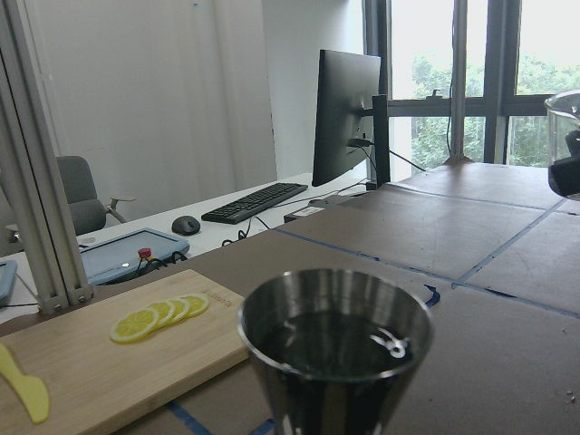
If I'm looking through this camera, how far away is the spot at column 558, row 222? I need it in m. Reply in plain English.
The distance between the lens and the spot at column 558, row 222 is 0.780 m.
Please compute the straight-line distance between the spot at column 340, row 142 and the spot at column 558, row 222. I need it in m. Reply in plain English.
Going straight from the spot at column 340, row 142 to the spot at column 558, row 222 covers 0.536 m.
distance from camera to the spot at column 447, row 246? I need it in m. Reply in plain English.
From the viewpoint of this photo, the spot at column 447, row 246 is 0.709 m away.
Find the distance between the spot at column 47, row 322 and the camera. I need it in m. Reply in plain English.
The spot at column 47, row 322 has a depth from the camera of 0.532 m.
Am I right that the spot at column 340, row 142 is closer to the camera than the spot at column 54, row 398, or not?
No.
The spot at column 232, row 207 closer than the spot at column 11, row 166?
No.
